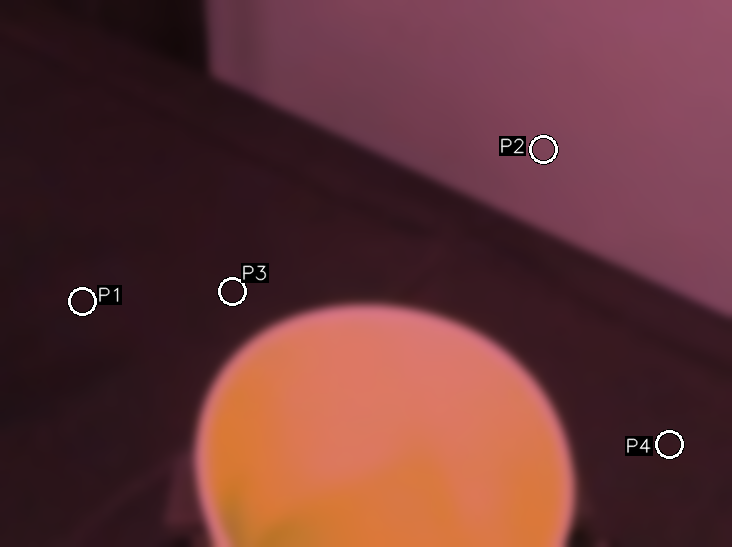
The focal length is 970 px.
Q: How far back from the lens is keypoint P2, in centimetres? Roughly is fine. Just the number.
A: 78
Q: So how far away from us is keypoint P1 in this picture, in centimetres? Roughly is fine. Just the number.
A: 42
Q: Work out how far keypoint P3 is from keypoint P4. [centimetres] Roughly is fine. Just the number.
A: 19
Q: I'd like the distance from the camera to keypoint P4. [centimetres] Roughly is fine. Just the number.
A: 37
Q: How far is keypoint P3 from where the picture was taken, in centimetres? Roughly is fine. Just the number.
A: 43
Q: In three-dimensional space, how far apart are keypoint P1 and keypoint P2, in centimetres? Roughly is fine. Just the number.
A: 47
